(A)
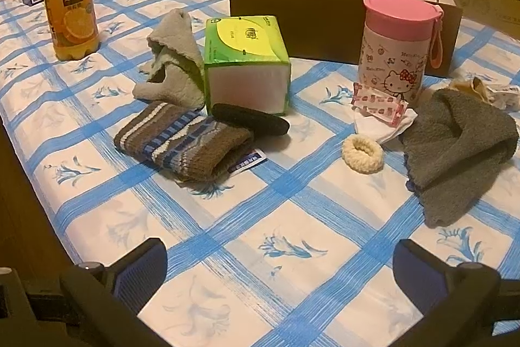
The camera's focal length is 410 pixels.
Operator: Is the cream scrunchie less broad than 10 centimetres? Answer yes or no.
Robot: Yes
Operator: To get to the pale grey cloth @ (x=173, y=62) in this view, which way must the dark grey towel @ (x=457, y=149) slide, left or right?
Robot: Left
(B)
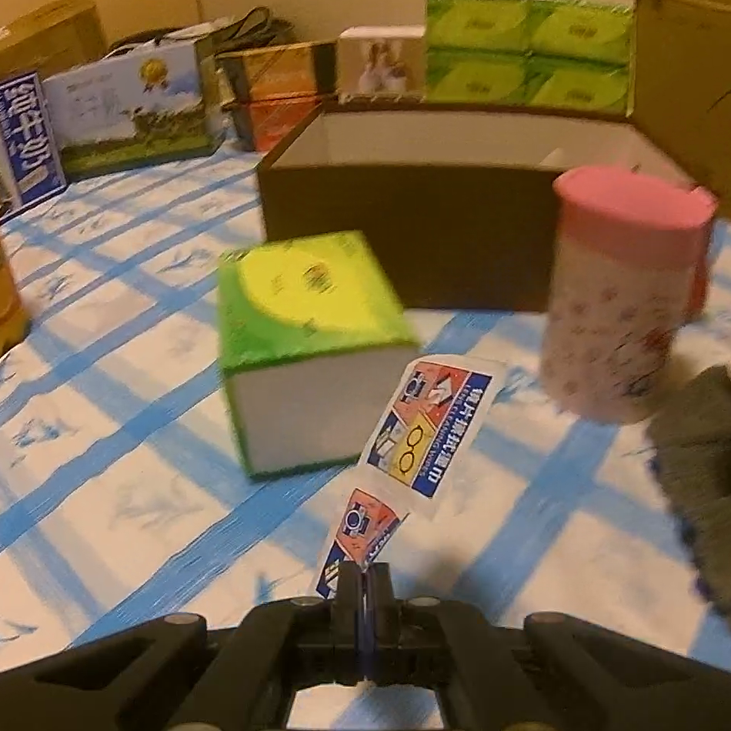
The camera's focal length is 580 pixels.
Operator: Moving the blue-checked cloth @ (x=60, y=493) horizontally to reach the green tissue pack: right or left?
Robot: Right
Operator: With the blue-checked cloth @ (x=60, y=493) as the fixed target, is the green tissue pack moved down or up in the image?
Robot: Down
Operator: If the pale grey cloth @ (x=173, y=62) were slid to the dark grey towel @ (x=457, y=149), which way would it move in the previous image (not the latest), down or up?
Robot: Down
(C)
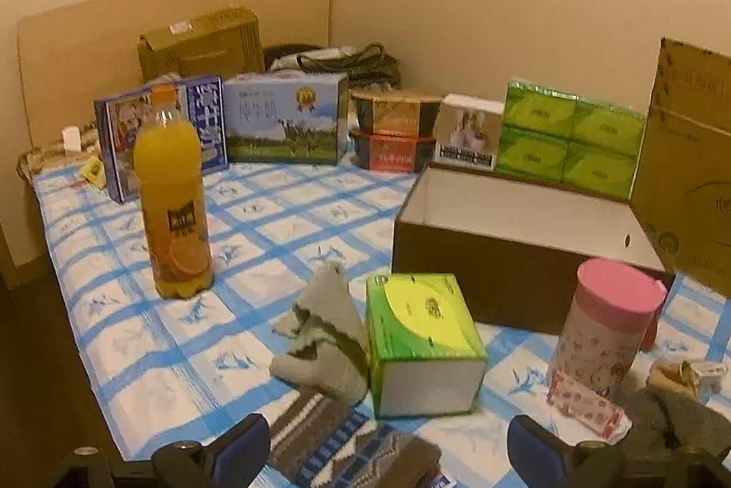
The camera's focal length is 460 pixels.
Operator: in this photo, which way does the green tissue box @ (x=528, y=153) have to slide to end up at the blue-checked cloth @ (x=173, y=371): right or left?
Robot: Left
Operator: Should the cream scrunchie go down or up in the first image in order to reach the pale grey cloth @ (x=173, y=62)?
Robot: Up
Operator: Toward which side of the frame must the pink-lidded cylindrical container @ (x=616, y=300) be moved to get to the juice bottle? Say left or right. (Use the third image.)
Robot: Left
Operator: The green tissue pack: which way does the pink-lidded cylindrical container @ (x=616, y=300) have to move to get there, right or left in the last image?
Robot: Left
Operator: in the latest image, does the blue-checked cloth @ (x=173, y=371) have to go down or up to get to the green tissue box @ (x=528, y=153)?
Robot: Up
